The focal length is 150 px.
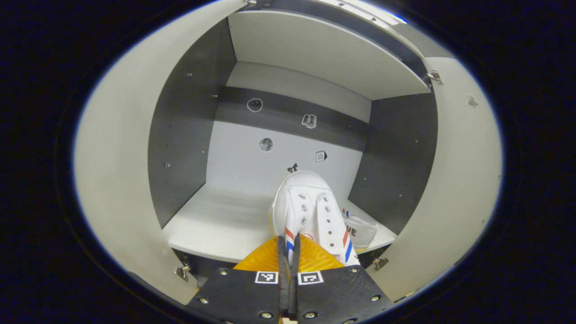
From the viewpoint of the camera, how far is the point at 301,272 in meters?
0.06

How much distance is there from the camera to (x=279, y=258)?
0.260ft

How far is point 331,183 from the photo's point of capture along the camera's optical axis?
0.40 m

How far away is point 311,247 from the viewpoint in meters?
0.09

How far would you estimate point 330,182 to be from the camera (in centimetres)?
39.3

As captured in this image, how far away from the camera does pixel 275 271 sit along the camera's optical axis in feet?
0.21

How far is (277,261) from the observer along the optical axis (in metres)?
0.07

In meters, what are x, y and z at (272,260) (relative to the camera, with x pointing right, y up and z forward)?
(-0.010, -0.073, 0.076)

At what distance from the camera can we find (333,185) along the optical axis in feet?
1.31

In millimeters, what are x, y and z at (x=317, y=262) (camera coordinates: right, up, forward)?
(19, -72, 72)

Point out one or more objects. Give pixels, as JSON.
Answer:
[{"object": "white sneaker", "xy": [310, 211]}, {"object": "shoe cabinet", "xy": [189, 135]}]
